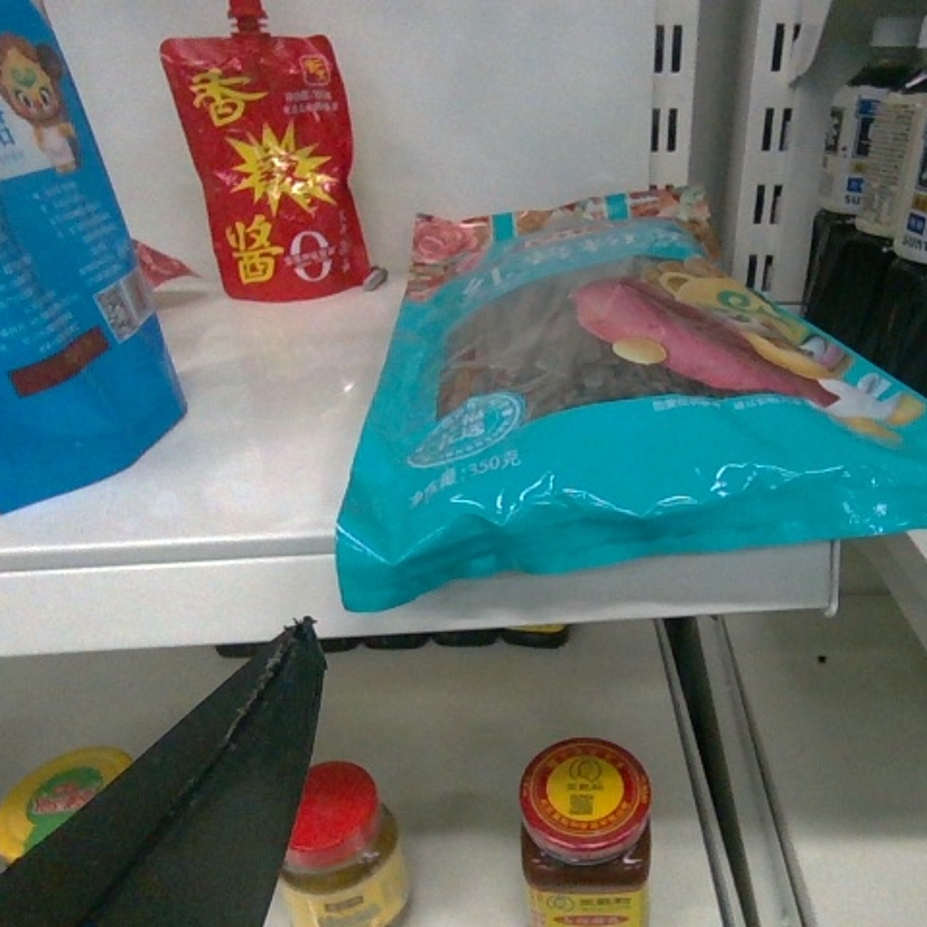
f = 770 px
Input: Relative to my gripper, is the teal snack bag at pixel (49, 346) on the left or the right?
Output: left
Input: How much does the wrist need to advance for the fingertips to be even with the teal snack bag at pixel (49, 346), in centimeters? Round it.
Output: 18 cm
